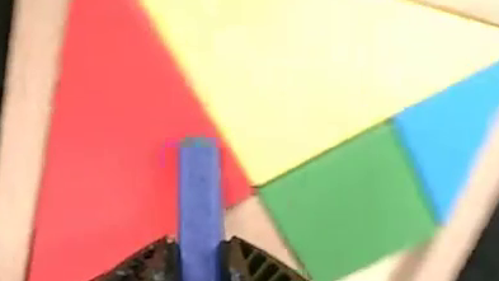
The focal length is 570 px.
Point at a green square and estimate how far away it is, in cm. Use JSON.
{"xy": [352, 206], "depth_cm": 15.2}
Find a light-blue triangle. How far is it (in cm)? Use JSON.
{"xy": [445, 130], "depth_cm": 14.6}
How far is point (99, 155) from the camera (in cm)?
13.8
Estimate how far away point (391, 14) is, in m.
0.13
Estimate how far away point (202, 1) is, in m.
0.13
